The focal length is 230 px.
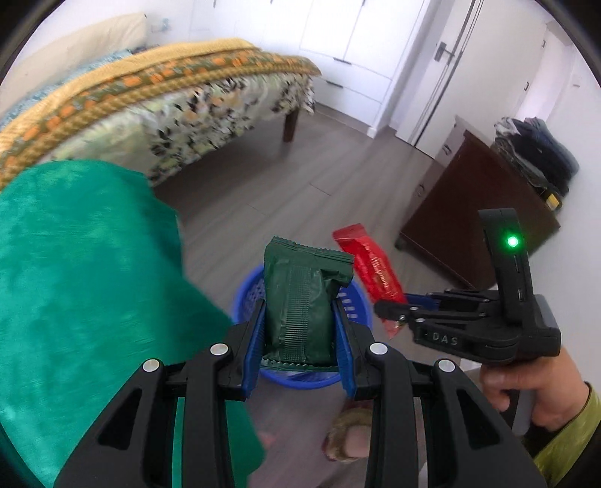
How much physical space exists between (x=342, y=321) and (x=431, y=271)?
0.97 metres

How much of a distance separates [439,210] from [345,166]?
64.2 centimetres

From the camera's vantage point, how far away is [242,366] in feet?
0.23

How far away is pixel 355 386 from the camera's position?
6.5cm

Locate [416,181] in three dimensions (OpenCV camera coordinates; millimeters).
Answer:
(758, -460, 1321)

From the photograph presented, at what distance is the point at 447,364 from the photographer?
64 mm

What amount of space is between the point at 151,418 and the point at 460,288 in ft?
3.70

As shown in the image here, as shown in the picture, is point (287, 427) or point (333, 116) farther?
point (333, 116)

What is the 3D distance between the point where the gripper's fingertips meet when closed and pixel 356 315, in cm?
35.4

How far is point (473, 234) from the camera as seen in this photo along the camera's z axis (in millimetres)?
669

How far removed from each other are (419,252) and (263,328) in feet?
3.17

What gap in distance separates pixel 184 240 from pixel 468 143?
963 millimetres

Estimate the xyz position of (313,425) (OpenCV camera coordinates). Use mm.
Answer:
(37, 460, 485)

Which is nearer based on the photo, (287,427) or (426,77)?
(287,427)

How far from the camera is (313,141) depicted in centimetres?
128.8

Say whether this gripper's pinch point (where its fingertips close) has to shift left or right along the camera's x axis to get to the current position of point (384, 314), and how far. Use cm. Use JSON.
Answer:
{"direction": "right", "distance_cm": 7.9}

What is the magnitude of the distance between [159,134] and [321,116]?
4.781ft

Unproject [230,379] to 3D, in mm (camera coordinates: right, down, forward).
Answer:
(-23, 43, 67)

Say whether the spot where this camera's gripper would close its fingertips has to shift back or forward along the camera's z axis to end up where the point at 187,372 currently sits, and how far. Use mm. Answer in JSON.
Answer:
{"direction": "back", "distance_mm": 62}

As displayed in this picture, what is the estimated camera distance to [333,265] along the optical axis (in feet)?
0.40

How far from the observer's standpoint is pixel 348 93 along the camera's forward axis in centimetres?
141.7

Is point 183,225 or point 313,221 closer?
point 183,225

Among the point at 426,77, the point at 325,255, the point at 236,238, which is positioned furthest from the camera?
the point at 426,77

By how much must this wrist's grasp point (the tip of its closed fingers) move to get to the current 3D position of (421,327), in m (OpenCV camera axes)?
(0.084, 0.017, 0.007)

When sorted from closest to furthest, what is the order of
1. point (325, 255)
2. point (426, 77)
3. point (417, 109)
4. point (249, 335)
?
point (249, 335), point (325, 255), point (426, 77), point (417, 109)

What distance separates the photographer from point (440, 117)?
4.569 feet

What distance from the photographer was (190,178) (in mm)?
884
